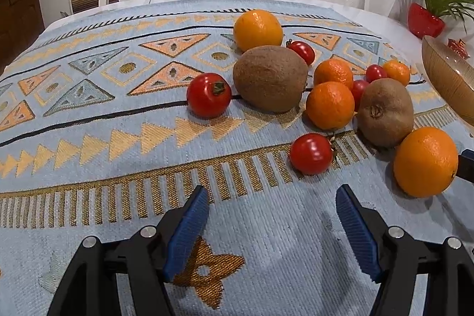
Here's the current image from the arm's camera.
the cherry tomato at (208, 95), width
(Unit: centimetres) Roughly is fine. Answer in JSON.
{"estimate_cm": 3}
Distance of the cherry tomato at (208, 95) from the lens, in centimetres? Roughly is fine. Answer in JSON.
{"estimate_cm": 15}
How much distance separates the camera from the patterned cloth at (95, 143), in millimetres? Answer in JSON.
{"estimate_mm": 126}
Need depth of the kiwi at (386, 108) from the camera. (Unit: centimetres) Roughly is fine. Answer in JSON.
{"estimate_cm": 16}
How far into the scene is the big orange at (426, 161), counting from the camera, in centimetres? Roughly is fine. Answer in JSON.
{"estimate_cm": 13}
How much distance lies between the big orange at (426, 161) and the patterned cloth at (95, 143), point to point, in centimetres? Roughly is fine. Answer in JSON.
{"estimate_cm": 24}
